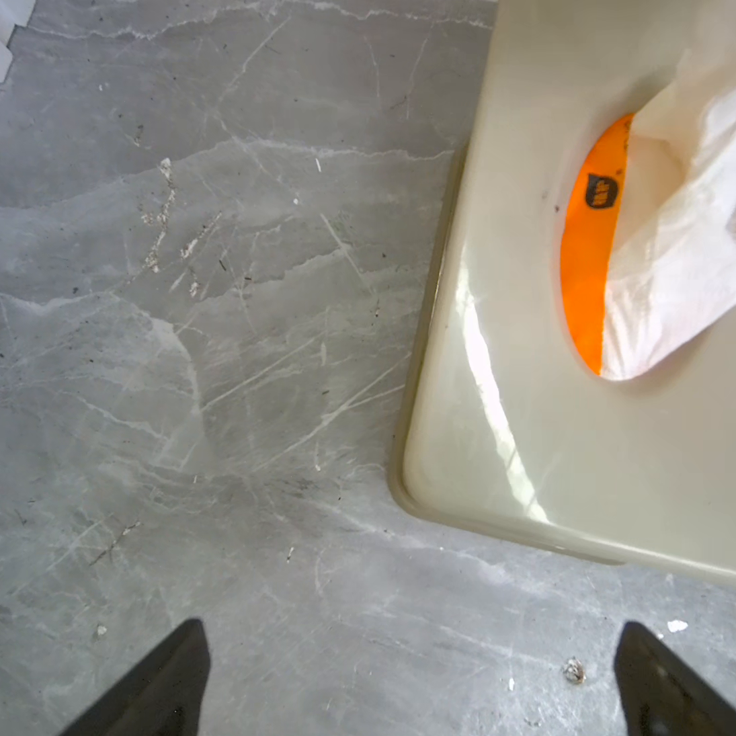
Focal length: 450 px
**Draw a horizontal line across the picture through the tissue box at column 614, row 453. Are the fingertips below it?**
yes

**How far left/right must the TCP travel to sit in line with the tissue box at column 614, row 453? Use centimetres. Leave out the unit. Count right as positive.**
6.2

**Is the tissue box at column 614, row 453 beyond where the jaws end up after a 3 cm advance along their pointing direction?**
yes

